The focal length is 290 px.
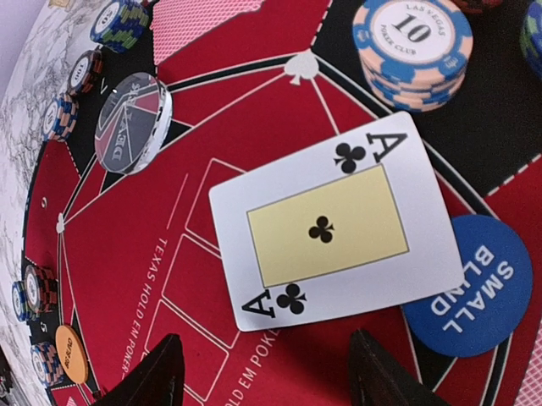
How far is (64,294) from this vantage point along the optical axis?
0.181 meters

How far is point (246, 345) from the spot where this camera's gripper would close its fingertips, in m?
0.023

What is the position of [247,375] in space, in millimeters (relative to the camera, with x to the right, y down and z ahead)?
(-7, 75, 110)

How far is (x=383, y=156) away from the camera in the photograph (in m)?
0.095

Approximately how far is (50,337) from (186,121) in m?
0.229

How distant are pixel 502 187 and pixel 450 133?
0.088ft

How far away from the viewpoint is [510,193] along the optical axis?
0.249 feet

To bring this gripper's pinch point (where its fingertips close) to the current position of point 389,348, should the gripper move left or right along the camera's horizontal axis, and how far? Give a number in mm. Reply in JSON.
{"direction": "right", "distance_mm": 43}

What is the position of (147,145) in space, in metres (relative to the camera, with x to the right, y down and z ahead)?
(-0.060, -0.029, 0.142)

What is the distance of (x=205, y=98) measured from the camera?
0.135 meters

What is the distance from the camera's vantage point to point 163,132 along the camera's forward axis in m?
0.143

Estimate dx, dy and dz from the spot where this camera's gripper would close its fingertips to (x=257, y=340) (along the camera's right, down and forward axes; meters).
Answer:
(-0.004, 0.005, 0.017)

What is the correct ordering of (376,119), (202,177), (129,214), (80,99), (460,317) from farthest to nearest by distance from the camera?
(80,99)
(129,214)
(202,177)
(376,119)
(460,317)

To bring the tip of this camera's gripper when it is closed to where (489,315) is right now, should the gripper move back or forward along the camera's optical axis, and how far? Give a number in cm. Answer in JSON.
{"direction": "back", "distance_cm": 2.2}

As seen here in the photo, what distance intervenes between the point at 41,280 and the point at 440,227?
0.840 ft

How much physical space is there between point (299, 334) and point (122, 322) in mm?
108

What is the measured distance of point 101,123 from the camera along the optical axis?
0.162 m

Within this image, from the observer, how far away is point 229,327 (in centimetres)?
11.7

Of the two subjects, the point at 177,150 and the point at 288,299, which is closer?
the point at 288,299

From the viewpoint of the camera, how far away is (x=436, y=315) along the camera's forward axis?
0.263ft

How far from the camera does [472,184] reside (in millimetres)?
82

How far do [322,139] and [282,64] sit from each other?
4.1 centimetres

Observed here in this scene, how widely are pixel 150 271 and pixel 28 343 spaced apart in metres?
0.259

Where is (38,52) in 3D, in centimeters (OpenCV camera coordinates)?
(-33.4, -22.1, 30.4)

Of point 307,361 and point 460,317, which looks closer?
point 460,317

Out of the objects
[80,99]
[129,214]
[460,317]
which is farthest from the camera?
[80,99]

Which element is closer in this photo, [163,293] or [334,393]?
[334,393]
